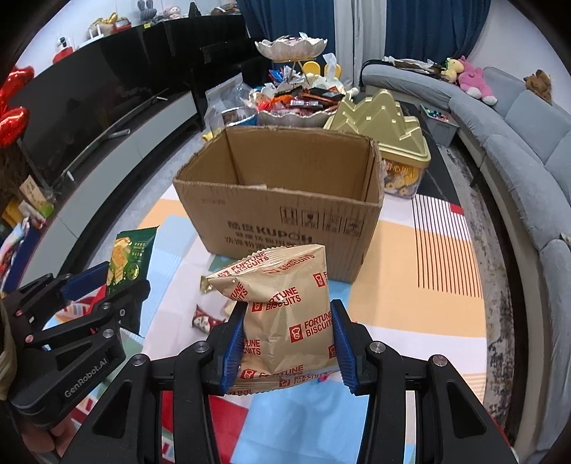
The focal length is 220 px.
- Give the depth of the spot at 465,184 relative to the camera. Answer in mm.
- About 989 millimetres
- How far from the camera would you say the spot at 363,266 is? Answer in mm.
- About 317 millimetres
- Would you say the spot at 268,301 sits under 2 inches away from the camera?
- No
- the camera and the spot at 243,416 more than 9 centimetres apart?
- Yes
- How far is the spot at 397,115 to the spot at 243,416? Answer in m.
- About 0.50 metres
